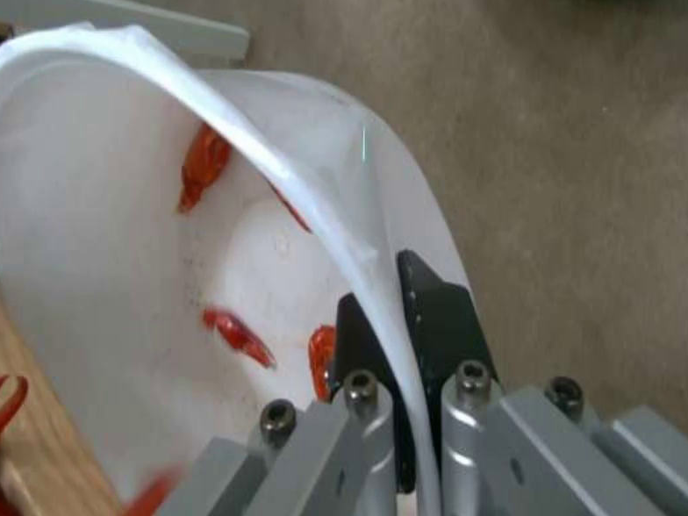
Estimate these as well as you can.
Tell me whether the surface at 640,315 is closer to the camera than the surface at 153,132. Answer yes or no.
No
distance the surface at 153,132 and the surface at 109,302
A rough figure will do. Tell me briefly.
Around 7 cm, point to point.
Are the camera and the surface at 501,125 separated by more than 40 cm? Answer yes or no.
Yes
What depth would a depth sensor at the camera report for the surface at 392,101? A rough figure will do. Tell me briefly.
Estimated at 88 cm.
What distance is the surface at 109,302 from the camera at? A rough figure will do. Tell me briefly.
Roughly 23 cm from the viewpoint.
Let me know the depth of the surface at 512,30. A rough figure will do. Tell me briefly.
75 cm from the camera.
Where along the depth axis is the surface at 542,169, counting from the camera? A rough figure will do. Tell me briefly.
It's about 73 cm away.
Say how far the surface at 640,315 is from the surface at 512,30. A rough figure will do. Tell me briefly.
Best guess: 42 cm.
